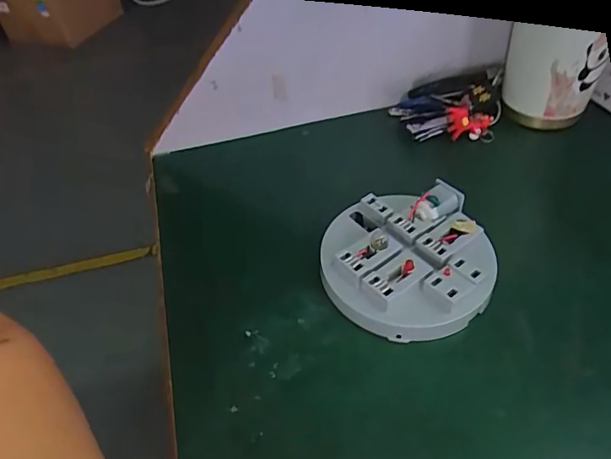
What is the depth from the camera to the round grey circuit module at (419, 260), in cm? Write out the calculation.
Edge pixels: (320, 262), (498, 262)
Real size across the line of sight: about 10.8 cm
Size in the image = 498 - 320 = 178 px
Focal length: about 490 px
Depth = focal length * real size / size in the image = 490 * 10.8 / 178 = 29.7 cm
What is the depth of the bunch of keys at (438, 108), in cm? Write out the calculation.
Edge pixels: (388, 109), (501, 109)
Real size across the line of sight: about 9.4 cm
Size in the image = 501 - 388 = 113 px
Depth = focal length * real size / size in the image = 490 * 9.4 / 113 = 40.8 cm
